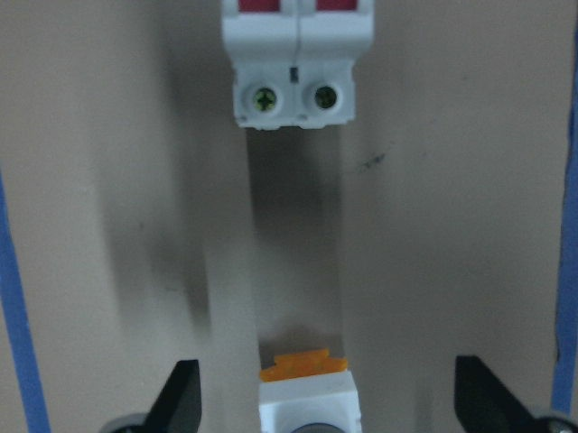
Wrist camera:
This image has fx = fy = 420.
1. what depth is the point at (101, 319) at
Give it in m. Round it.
0.18m or so.
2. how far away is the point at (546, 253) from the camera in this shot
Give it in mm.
Close to 183mm.
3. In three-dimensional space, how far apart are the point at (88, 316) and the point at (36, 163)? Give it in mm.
Best guess: 67mm.
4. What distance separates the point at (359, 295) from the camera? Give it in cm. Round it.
About 18cm.
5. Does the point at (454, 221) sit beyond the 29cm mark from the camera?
No
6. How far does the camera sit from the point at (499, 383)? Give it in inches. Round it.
I'd estimate 5in.
